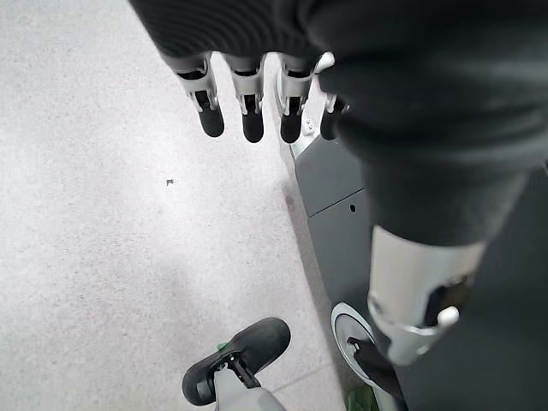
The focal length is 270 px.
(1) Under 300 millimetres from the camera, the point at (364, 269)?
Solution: No.
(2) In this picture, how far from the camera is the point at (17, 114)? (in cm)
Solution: About 46.8 centimetres.
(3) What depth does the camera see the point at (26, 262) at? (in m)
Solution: About 0.416 metres.
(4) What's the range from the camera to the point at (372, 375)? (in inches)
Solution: About 16.1 inches.
